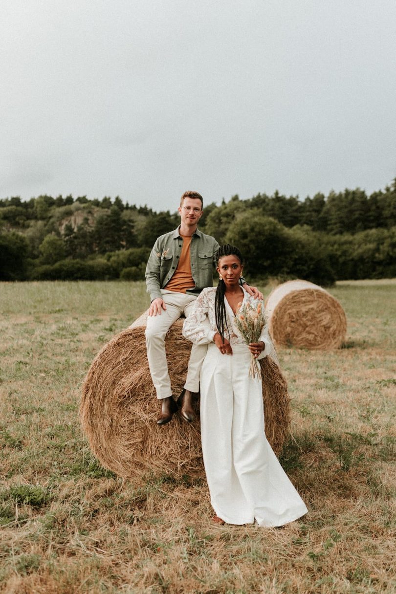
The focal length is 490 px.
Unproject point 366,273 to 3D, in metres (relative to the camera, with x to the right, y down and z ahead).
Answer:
(15.48, -2.20, 44.56)

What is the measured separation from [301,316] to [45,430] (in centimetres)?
668

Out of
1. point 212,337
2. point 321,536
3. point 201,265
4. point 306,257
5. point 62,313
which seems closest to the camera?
point 321,536

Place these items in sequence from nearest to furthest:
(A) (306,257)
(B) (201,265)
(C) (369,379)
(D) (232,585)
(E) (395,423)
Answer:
1. (D) (232,585)
2. (B) (201,265)
3. (E) (395,423)
4. (C) (369,379)
5. (A) (306,257)

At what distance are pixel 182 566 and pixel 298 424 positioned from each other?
9.11ft

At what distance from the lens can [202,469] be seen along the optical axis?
4.21 meters

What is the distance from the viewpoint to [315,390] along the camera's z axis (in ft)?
22.1

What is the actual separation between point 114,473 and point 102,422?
44 cm

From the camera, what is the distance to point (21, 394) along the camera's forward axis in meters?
6.04

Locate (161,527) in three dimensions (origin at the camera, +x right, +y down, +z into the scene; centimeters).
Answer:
(-25, 158, 333)

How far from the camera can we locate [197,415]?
4.27 meters

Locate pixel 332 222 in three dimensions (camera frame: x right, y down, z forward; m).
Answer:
(16.48, -9.15, 59.47)

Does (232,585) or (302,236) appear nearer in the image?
(232,585)

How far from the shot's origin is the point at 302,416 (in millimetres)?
5629

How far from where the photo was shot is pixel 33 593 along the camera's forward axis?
8.55 ft

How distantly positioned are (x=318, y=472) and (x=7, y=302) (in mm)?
14680

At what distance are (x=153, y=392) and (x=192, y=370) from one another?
557mm

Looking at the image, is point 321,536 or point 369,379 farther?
point 369,379

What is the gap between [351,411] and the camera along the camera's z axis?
19.1ft

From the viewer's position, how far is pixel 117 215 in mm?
55125

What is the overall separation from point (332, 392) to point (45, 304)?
12641 mm

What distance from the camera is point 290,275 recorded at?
34.2 metres

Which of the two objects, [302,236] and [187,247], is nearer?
[187,247]
